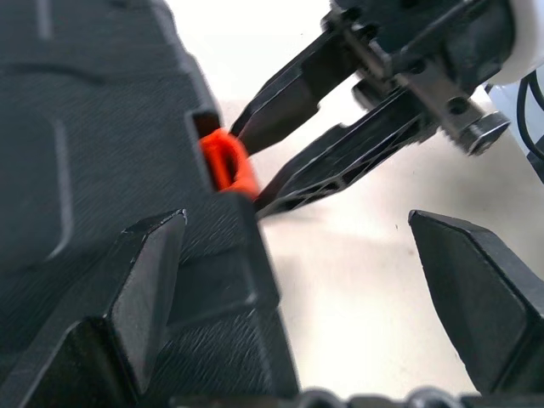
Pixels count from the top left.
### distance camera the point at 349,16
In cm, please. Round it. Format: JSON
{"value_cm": 13}

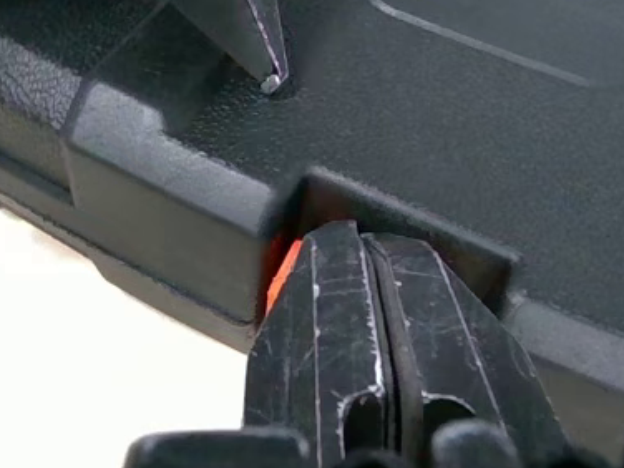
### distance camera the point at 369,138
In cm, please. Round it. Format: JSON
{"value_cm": 12}

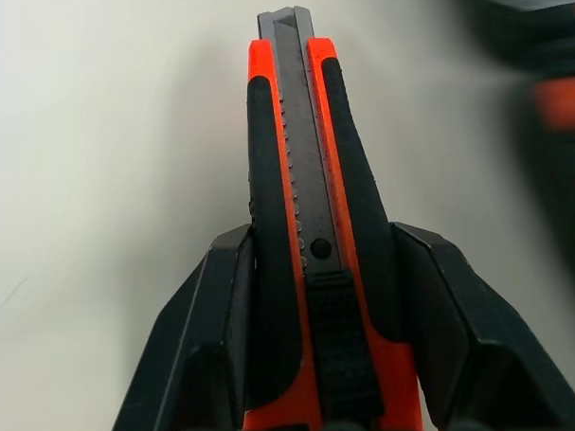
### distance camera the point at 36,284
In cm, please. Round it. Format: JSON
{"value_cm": 10}

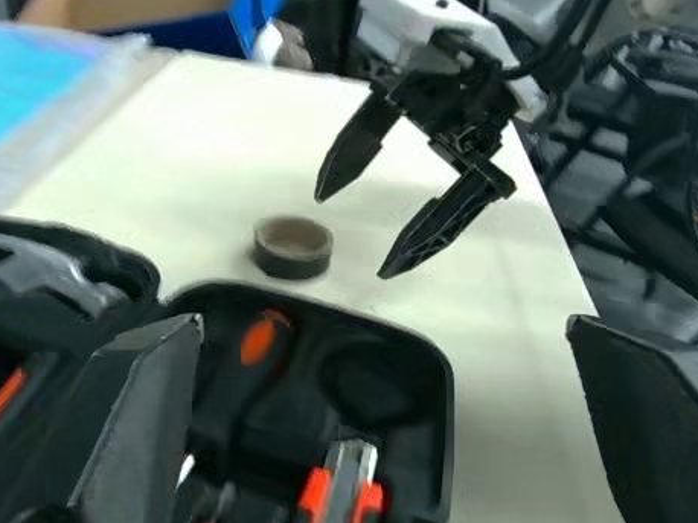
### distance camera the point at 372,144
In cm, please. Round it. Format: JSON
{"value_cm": 35}

